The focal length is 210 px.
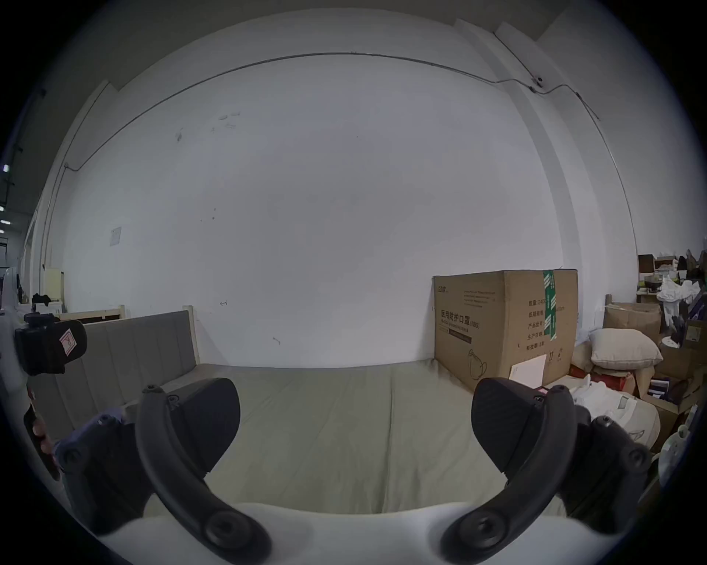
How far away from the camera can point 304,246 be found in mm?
1141

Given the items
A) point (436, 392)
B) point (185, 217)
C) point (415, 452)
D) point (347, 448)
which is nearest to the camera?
point (415, 452)

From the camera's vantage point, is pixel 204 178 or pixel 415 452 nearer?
pixel 415 452

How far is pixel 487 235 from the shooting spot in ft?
3.857

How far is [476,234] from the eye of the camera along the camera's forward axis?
117.5 centimetres

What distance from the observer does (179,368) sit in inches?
33.20

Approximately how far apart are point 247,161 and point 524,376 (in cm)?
187.6

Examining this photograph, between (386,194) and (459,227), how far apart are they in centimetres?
50.1

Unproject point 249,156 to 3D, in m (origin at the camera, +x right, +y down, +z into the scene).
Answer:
(-0.697, -0.848, 1.130)

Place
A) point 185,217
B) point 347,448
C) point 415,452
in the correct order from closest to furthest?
point 415,452 → point 347,448 → point 185,217

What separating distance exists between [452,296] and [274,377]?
3.267 ft

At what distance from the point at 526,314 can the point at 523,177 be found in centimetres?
138.9

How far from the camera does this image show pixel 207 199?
3.643ft

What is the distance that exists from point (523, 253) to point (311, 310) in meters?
1.512

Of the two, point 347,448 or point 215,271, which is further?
point 215,271

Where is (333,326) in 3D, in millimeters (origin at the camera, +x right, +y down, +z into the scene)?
(-113, 242, 1140)

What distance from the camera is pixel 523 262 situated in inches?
46.25

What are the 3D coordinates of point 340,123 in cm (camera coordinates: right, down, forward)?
(-9.1, -108.5, 115.4)

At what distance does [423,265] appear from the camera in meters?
1.170

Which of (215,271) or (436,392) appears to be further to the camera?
(215,271)

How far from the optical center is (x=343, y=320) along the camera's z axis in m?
1.144

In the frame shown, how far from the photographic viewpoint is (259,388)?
825 millimetres

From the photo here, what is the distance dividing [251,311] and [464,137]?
1900 millimetres
